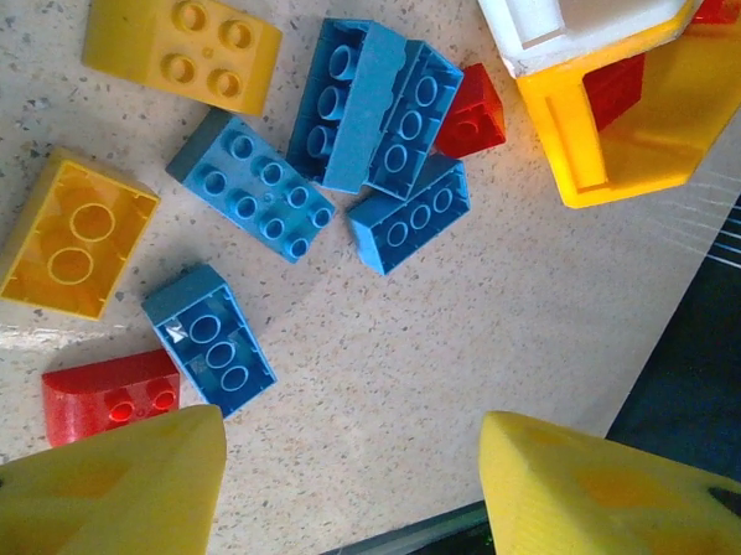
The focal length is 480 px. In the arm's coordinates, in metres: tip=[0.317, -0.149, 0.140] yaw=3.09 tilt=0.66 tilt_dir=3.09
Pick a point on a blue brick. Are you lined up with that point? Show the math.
Blue brick: pixel (193, 314)
Going straight down, the gripper lands at: (146, 225)
Offset right in the picture ≈ 0.006 m
Offset up in the picture ≈ -0.033 m
Picture right, in the arm's axes = (cos(yaw), sin(yaw)) = (cos(3.09), sin(3.09)) = (-0.999, 0.052)
Picture up, in the arm's axes = (-sin(yaw), cos(yaw)) = (-0.052, -0.999)
Move = offset right · picture right + offset up · picture up = 0.006 · (-0.999, 0.052) + (-0.033) · (-0.052, -0.999) = (-0.004, 0.033) m
Target = tip + move = (0.317, -0.149) + (-0.004, 0.033) = (0.313, -0.116) m
Distance to move = √((-0.004)² + 0.033²) = 0.033 m
Lined up (within 0.02 m)? 0.033 ≥ 0.02, so no
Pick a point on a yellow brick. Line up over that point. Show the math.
Yellow brick: pixel (84, 219)
Going straight down, the gripper lands at: (146, 225)
Offset right in the picture ≈ -0.023 m
Offset up in the picture ≈ 0.014 m
Picture right, in the arm's axes = (cos(yaw), sin(yaw)) = (cos(3.09), sin(3.09)) = (-0.999, 0.052)
Picture up, in the arm's axes = (-sin(yaw), cos(yaw)) = (-0.052, -0.999)
Move = offset right · picture right + offset up · picture up = -0.023 · (-0.999, 0.052) + 0.014 · (-0.052, -0.999) = (0.022, -0.015) m
Target = tip + move = (0.317, -0.149) + (0.022, -0.015) = (0.339, -0.164) m
Distance to move = √(0.022² + (-0.015)²) = 0.027 m
Lined up to begin with (within 0.02 m)? 0.027 ≥ 0.02, so no
